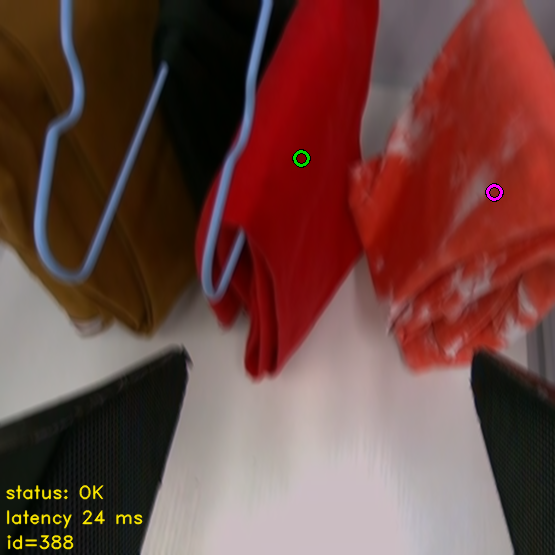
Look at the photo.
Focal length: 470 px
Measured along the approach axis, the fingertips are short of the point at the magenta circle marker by 14.3 centimeters.
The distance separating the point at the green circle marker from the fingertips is 14.7 centimeters.
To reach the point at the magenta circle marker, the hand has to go right.
